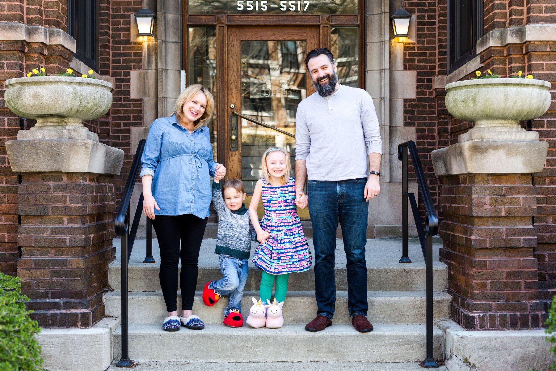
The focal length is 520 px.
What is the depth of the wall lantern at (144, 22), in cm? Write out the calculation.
Endpoints: (145, 8), (145, 36)
True span ≈ 31.1 cm
Apparent span = 36 - 8 = 28 px
Distance = focal length * true span / apparent span = 520 * 31.1 / 28 = 577.6 cm
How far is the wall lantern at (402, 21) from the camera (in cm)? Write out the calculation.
Endpoints: (401, 8), (401, 37)
True span ≈ 32.0 cm
Apparent span = 37 - 8 = 29 px
Distance = focal length * true span / apparent span = 520 * 32.0 / 29 = 573.8 cm
